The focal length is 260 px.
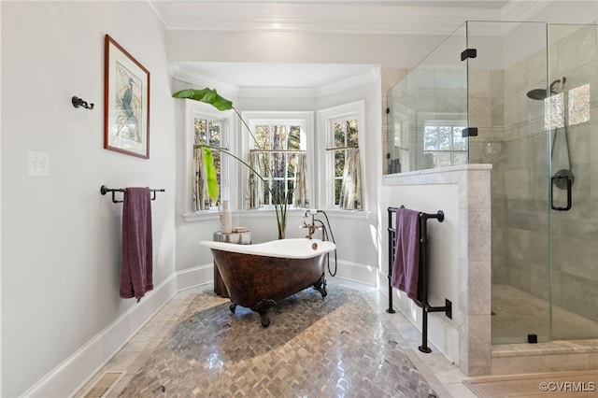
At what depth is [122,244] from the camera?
183 cm

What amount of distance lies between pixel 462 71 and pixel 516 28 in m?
1.36

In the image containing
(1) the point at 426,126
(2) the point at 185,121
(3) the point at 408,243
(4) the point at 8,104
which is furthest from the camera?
(2) the point at 185,121

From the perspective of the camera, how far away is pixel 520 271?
8.23 feet

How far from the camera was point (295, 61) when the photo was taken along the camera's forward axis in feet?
9.38

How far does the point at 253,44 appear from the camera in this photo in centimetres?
283

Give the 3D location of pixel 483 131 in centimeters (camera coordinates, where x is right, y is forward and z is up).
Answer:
(193, 274, 71)

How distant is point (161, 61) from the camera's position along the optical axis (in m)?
2.62

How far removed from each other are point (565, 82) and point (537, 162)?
693 mm

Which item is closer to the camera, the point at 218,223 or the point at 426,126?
the point at 426,126

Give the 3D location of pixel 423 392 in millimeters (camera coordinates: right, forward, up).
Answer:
(686, 1443, -1067)

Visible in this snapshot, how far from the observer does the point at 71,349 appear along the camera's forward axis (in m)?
1.48

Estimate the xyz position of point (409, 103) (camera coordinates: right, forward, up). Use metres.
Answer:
(1.10, 2.61, 0.95)

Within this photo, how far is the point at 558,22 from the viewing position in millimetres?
2406

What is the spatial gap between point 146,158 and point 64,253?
1.08 meters

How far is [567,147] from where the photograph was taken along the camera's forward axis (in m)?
2.19

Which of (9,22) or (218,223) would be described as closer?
(9,22)

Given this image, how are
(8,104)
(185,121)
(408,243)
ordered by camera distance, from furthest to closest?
(185,121) > (408,243) > (8,104)

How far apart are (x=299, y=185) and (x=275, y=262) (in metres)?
1.57

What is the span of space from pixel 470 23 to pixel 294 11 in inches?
67.3

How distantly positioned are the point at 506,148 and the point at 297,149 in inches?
92.7

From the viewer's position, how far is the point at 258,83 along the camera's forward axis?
11.2ft

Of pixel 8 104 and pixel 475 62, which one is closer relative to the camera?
pixel 8 104
